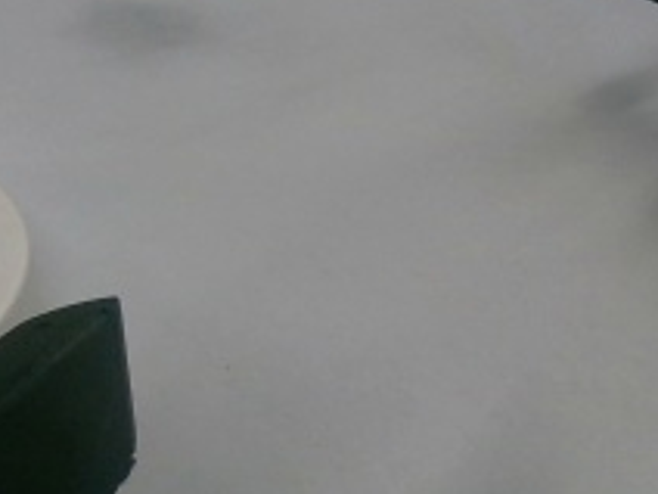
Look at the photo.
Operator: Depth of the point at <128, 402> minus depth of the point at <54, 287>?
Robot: -12 cm.
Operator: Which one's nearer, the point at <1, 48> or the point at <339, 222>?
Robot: The point at <339, 222>.
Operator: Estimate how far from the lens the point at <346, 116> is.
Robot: 31 cm.
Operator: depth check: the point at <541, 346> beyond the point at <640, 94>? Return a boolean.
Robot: False
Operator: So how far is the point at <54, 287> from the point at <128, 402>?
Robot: 13 cm.
